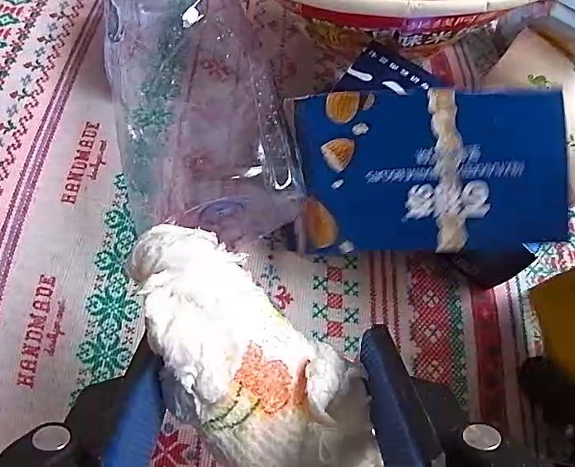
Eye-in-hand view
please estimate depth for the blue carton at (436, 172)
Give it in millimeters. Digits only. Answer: 163
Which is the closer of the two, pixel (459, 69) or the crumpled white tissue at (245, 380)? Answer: crumpled white tissue at (245, 380)
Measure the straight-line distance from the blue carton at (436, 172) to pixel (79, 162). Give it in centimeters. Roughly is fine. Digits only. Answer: 13
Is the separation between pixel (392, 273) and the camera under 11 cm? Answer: No
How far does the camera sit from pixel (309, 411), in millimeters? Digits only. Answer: 100
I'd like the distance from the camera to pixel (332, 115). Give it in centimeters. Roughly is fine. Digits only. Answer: 17
